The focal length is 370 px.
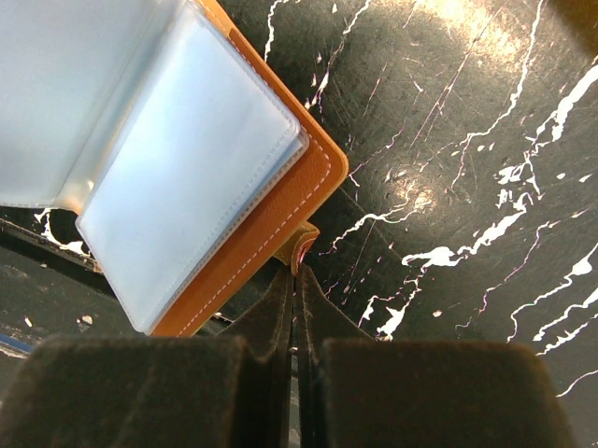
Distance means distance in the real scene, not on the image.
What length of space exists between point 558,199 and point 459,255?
0.134 feet

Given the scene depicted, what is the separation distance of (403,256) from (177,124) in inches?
3.97

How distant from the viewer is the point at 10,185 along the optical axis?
0.124 meters

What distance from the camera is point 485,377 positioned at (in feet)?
0.102

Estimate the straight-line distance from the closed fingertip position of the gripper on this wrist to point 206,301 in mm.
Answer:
42

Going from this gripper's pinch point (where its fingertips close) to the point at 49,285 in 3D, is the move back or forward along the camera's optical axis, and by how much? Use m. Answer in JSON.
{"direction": "forward", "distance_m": 0.039}

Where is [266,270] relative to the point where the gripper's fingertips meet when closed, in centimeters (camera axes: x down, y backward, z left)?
(-0.1, -1.5, 1.3)

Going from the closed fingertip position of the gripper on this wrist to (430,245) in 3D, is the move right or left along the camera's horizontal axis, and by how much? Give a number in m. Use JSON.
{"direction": "right", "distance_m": 0.055}

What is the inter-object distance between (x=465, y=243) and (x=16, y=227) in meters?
0.200

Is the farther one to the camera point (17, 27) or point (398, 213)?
point (398, 213)

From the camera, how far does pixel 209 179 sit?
10.7 centimetres

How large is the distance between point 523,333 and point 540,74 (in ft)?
0.367

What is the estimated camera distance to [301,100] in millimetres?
129

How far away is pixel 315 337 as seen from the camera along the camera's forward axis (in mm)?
78

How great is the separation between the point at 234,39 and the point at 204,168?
0.124ft

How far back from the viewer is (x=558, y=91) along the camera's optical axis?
0.393ft

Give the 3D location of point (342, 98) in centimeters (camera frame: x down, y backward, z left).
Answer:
(-4.5, -12.8, -1.5)

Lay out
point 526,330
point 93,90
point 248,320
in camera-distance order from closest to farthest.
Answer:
point 248,320, point 93,90, point 526,330

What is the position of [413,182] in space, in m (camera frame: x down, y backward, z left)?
(-0.017, -0.139, -0.043)

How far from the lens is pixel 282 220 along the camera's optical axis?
4.01 inches

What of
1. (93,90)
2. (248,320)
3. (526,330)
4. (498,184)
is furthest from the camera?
(526,330)

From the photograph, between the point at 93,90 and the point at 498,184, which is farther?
the point at 498,184

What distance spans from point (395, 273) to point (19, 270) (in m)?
0.186

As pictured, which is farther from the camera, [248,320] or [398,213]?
[398,213]

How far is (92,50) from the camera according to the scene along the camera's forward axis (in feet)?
0.351

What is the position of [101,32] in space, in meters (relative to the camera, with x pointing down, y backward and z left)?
(-0.057, -0.105, 0.057)

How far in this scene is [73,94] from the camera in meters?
0.113
